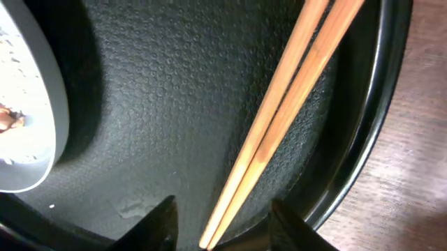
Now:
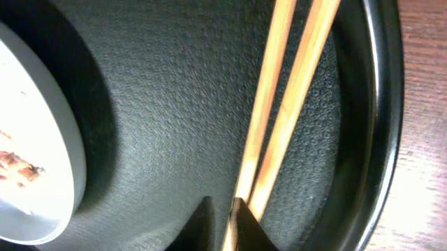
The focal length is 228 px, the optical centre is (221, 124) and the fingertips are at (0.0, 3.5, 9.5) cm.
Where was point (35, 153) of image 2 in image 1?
[15, 97]
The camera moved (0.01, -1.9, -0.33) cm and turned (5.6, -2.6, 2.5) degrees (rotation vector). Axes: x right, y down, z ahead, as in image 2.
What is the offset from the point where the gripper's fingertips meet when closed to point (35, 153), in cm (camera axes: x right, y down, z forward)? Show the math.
In image 1: (15, 97)
Lens distortion: small
Corrected for the turn = (15, 97) rotated by (-5.6, 2.6, -2.5) degrees = (34, 128)
Disparity in y = 128 - 153 = -25 px
Pixels from centre = 128 - 124 = 4 px
Depth = (focal length · move down - pixels from centre · move ahead) / disparity = (228 · (-1.9) - 4 · (-0.33)) / (-25) = (-433.2 - (-1.32)) / (-25) = -431.88 / (-25) = 17.3 cm
Right of the camera ≈ -14.3 cm
Down from the camera ≈ 2.2 cm
Offset = (right, down, depth) - fingertips = (-14.3, 2.2, 17.3) - (0.0, 3.5, 9.5) = (-14.3, -1.3, 7.8) cm
Between the fingers? no
